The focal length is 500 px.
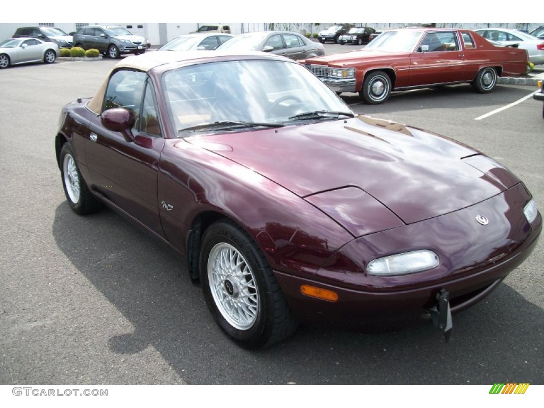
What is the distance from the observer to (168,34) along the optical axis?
1496 inches

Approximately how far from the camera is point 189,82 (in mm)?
3496

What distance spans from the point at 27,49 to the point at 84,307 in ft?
72.9

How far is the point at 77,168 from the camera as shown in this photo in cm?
454

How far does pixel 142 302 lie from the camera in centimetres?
327

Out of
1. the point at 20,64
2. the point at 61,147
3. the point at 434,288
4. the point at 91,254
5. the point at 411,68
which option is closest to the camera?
the point at 434,288

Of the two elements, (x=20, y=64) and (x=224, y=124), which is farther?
(x=20, y=64)

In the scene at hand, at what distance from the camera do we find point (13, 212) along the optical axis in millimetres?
4930

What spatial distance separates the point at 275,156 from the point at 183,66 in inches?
47.8

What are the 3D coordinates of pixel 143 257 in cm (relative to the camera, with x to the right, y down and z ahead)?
(-101, 42, 391)

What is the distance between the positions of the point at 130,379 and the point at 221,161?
4.13 ft

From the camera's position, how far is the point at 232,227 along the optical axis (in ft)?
8.54

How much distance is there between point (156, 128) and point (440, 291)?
2.11m

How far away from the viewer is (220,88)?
349 centimetres

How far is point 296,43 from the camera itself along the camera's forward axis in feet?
43.6

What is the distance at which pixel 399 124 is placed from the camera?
3.76 meters

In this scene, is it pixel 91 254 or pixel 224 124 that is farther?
pixel 91 254

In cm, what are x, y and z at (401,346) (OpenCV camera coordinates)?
(71, 78, 273)

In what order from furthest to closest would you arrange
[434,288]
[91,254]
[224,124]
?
1. [91,254]
2. [224,124]
3. [434,288]

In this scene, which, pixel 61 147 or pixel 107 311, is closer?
pixel 107 311

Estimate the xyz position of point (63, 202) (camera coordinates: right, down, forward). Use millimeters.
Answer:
(-2175, -14, 5191)

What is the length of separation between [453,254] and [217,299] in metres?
1.36

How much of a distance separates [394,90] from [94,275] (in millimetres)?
8837
